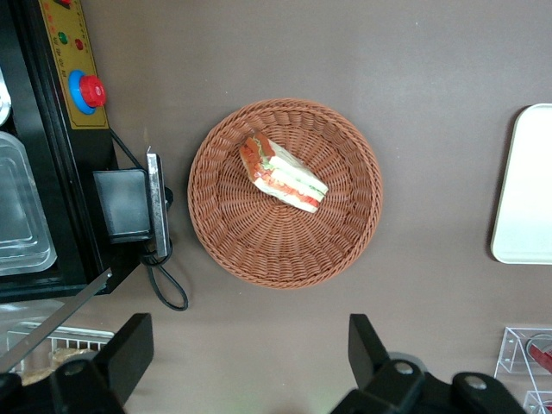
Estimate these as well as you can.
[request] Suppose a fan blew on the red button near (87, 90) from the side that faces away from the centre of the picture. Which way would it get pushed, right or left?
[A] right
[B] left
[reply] [A]
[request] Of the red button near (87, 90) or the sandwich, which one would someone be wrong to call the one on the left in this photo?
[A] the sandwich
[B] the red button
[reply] [A]
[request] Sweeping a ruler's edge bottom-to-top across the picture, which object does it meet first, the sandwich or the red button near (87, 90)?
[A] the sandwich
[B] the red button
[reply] [A]
